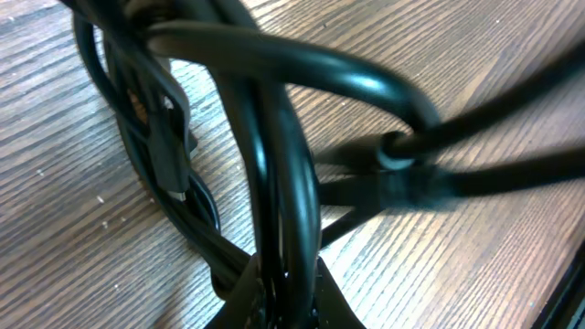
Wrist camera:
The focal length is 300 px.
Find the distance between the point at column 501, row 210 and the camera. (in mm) 232 mm.
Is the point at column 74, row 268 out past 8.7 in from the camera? No.
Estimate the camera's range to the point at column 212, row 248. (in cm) Its depth is about 12.6 cm.
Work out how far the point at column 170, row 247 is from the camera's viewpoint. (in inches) That's 5.3 in.
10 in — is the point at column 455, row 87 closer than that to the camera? Yes.
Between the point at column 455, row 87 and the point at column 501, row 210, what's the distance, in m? roughly 0.106 m
